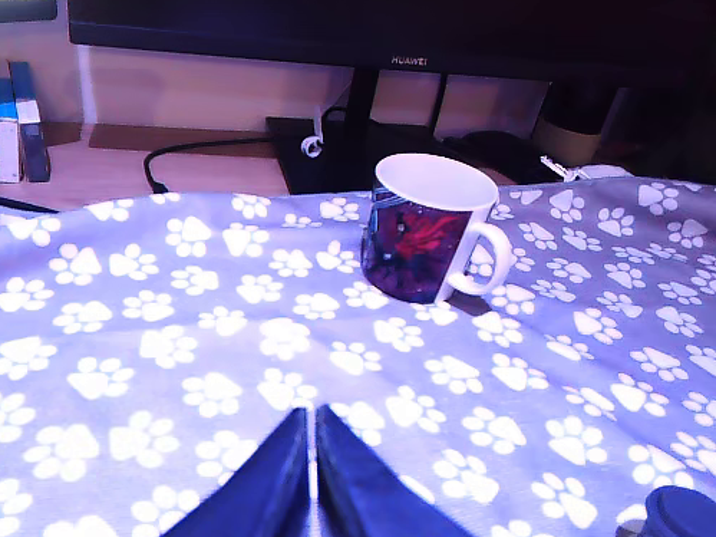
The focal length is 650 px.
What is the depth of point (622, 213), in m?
0.583
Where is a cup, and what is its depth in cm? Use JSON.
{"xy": [431, 254], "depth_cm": 41.6}
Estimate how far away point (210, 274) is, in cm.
44.7
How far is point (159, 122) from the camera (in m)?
0.661
